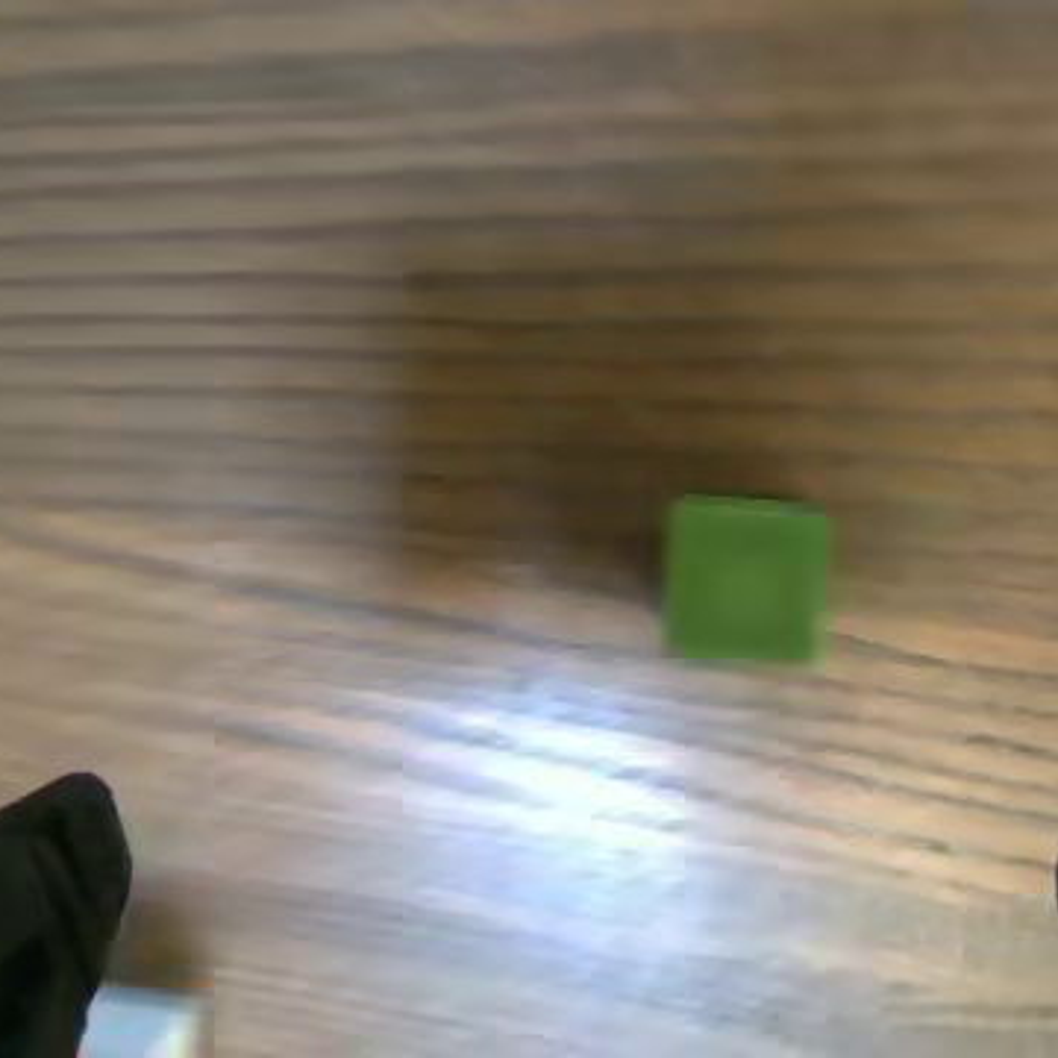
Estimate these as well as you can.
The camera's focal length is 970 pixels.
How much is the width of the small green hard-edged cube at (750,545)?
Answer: 2.7 centimeters
